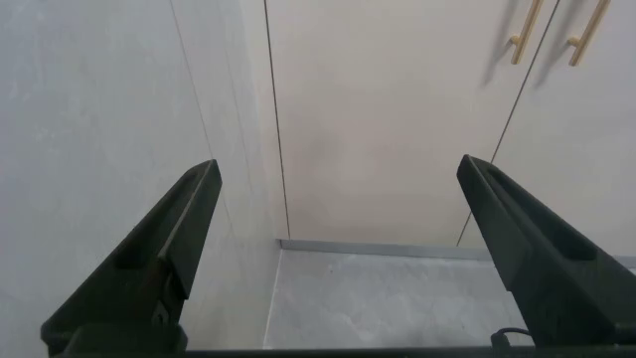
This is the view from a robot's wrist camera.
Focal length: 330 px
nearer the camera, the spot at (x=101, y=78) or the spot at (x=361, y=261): the spot at (x=101, y=78)
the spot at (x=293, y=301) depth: 0.77 m
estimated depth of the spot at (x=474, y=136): 0.57 m
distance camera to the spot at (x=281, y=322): 0.74 m
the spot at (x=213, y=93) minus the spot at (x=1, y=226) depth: 0.19 m
